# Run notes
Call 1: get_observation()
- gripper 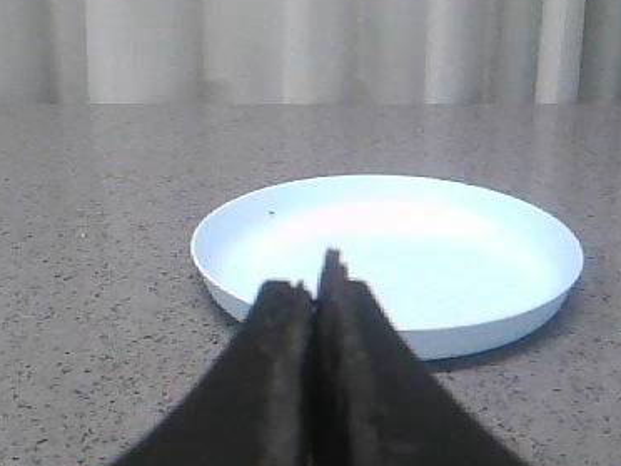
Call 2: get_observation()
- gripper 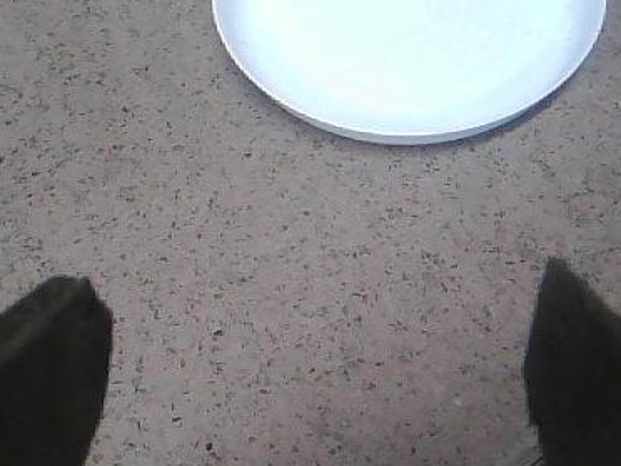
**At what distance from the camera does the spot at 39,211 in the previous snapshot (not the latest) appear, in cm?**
about 49.1 cm

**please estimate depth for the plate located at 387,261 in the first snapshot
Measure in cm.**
about 42.3 cm

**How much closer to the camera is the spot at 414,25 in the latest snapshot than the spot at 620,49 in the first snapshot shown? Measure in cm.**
37.1 cm

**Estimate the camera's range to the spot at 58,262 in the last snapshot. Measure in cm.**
about 33.8 cm

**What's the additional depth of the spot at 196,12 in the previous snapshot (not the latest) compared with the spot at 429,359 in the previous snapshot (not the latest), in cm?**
about 40.7 cm

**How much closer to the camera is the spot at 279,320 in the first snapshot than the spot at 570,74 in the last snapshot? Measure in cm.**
23.5 cm

